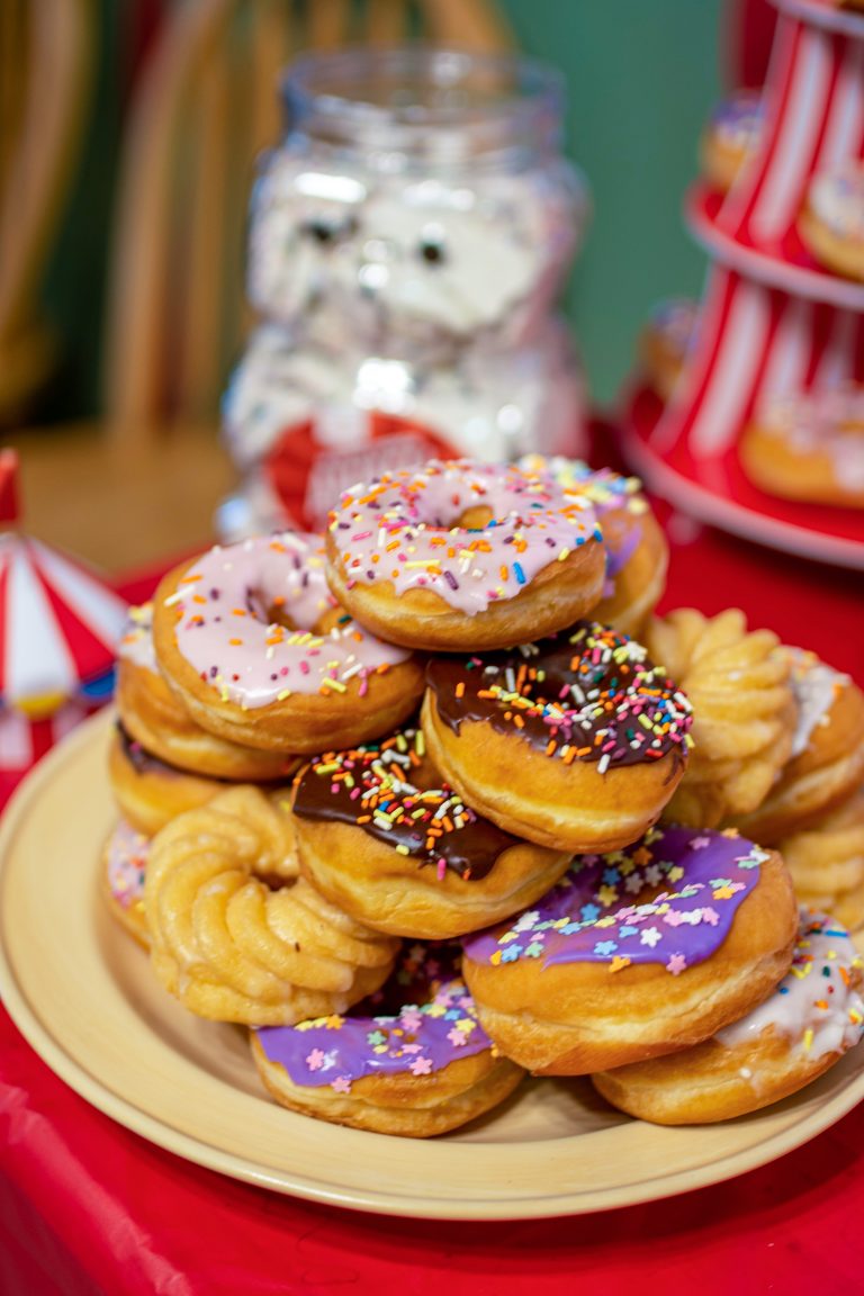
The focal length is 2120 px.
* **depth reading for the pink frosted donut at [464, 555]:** 62.9 cm
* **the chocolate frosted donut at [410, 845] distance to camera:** 60.6 cm
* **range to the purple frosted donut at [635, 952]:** 59.7 cm
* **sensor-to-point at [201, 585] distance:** 67.8 cm
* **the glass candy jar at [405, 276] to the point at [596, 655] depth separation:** 31.9 cm
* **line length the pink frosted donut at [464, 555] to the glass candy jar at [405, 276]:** 36.3 cm
